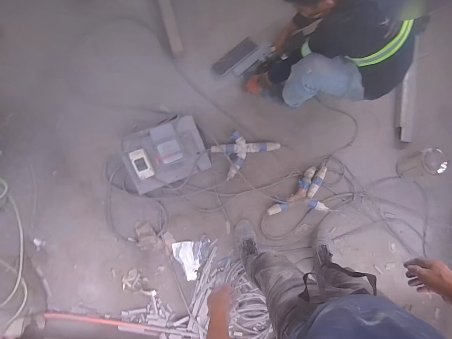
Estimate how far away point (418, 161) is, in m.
1.34
